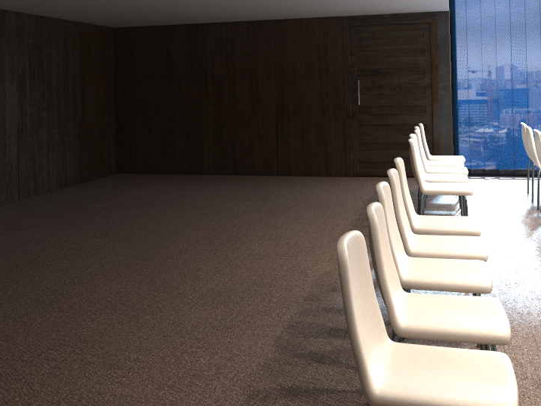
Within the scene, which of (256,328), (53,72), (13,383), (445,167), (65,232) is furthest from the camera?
(53,72)

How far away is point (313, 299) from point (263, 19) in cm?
653

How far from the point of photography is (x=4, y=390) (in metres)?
3.35

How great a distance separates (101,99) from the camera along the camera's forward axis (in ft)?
34.6

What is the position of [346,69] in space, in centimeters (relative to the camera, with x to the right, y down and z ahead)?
(116, -202, 991)

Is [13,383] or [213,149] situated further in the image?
[213,149]

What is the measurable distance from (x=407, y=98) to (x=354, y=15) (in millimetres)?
1482

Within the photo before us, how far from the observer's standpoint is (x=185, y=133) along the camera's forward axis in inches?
424

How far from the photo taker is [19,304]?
4.59 metres

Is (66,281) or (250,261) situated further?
(250,261)

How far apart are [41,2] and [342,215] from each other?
4.26m

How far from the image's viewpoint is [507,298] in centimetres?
452

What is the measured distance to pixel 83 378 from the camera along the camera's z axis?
3462 millimetres

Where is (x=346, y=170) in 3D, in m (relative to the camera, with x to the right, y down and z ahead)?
(1.16, -0.50, 10.19)

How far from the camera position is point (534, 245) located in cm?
586

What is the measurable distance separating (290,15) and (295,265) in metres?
5.24

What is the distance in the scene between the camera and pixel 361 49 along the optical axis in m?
9.83

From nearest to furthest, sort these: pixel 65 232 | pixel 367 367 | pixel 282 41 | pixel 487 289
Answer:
pixel 367 367 → pixel 487 289 → pixel 65 232 → pixel 282 41

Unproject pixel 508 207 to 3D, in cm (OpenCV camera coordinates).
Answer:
(264, 4, 754)

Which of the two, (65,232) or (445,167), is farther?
(445,167)

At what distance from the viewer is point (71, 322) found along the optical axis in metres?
4.23

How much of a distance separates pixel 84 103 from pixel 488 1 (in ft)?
20.6

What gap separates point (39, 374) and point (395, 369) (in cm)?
196
